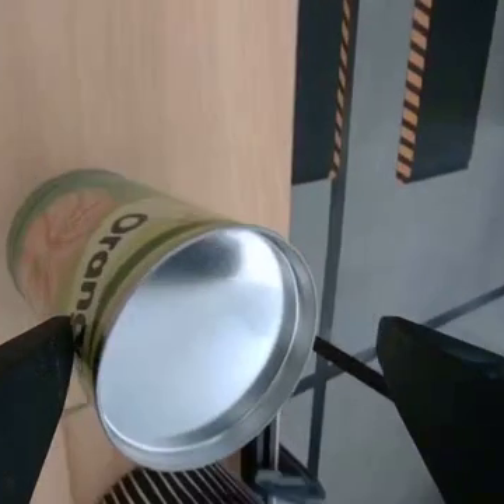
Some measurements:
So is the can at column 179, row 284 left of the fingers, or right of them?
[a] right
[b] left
[b]
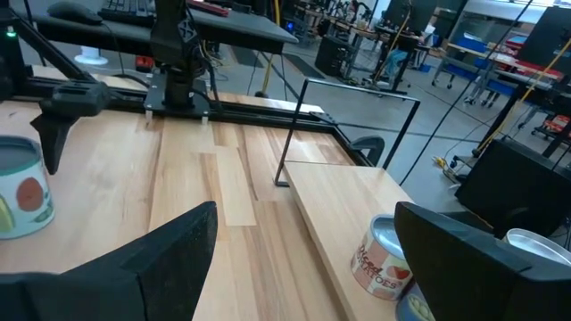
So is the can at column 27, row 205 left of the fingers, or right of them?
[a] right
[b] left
[b]
